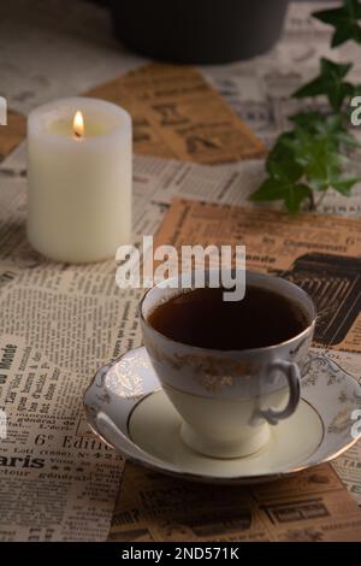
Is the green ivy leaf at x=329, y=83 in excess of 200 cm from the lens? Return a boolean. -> false
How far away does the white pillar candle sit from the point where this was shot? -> 110.4 cm
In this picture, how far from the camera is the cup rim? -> 86.0 cm
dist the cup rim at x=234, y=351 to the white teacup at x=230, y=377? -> 1.4 cm
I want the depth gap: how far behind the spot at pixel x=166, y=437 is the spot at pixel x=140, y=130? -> 39.8 cm
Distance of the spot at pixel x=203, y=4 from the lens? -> 136.4 cm
